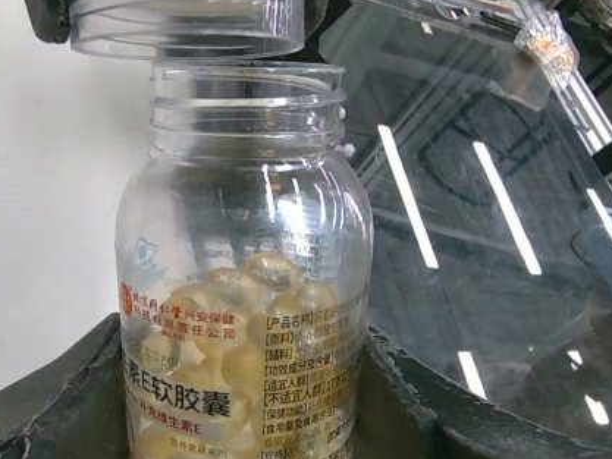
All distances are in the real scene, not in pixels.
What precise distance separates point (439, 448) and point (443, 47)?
641 mm

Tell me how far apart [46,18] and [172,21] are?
0.022 metres

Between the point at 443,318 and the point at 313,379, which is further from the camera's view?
the point at 443,318

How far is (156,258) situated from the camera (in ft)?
0.314

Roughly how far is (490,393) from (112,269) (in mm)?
267

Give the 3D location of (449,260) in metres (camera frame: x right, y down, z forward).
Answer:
(0.111, 0.025, 0.461)

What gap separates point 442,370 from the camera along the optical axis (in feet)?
1.291

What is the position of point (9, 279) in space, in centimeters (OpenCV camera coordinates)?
(-15.3, 2.6, 28.2)

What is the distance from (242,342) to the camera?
0.095m

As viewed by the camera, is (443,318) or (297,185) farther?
(443,318)

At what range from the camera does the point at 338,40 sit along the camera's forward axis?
0.567 m

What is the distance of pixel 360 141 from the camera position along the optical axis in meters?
0.492

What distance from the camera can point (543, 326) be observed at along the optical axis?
0.470 meters

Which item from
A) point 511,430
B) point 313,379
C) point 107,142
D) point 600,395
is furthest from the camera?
point 600,395

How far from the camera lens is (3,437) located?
0.066 m

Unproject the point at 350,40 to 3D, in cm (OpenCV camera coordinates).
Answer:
(4.1, -18.4, 57.7)

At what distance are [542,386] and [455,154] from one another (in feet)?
0.723

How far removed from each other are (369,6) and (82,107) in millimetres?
375

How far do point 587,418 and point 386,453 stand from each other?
0.400m

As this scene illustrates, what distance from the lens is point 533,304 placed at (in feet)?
1.574

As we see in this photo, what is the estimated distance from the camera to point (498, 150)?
589 mm

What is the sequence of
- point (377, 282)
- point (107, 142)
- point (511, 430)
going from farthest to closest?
point (377, 282) → point (107, 142) → point (511, 430)

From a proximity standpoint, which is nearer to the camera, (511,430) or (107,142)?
(511,430)
